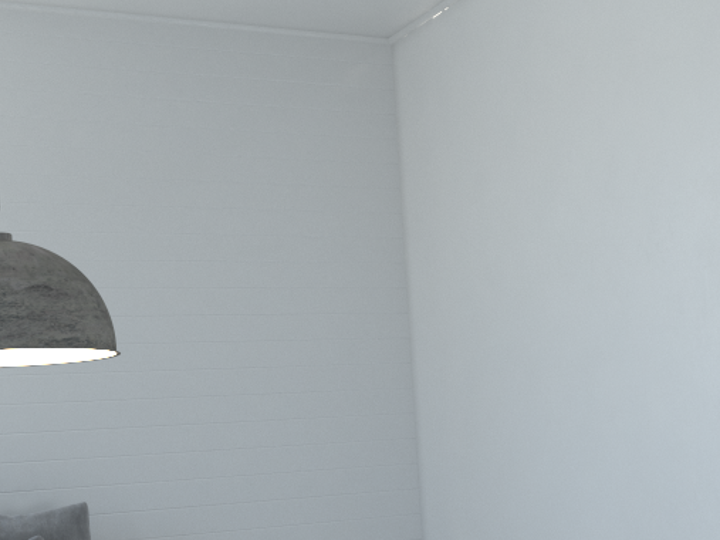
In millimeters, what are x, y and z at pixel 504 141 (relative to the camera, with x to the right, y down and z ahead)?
(740, -650, 6543)

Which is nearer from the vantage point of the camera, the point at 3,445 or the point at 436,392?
the point at 3,445

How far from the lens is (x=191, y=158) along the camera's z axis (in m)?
7.00

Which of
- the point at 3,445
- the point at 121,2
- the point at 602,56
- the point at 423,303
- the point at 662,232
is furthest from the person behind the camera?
the point at 423,303

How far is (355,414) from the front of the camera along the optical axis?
7210 millimetres

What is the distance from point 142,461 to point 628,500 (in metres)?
2.58

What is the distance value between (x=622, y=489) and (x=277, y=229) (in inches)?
101

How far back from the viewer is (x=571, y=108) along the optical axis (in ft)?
19.8

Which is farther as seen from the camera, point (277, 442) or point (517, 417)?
point (277, 442)

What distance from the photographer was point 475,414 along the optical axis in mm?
6767

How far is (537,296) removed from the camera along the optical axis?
6.26 metres

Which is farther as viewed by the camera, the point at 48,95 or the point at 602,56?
the point at 48,95

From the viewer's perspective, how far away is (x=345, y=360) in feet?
23.7

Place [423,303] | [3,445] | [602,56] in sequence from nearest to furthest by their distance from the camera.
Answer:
[602,56], [3,445], [423,303]

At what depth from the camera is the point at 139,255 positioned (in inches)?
267

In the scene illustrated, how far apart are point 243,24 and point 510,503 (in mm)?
3048

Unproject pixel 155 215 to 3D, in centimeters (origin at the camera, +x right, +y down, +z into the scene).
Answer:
(-110, -29, 686)

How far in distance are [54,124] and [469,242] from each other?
7.46 feet

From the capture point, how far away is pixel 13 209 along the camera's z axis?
21.4 ft

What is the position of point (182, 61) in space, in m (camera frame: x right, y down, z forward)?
(-0.98, -1.13, 7.07)

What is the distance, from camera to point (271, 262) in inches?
281

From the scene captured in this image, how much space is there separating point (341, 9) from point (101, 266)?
1929 mm

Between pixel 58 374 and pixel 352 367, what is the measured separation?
1695 millimetres
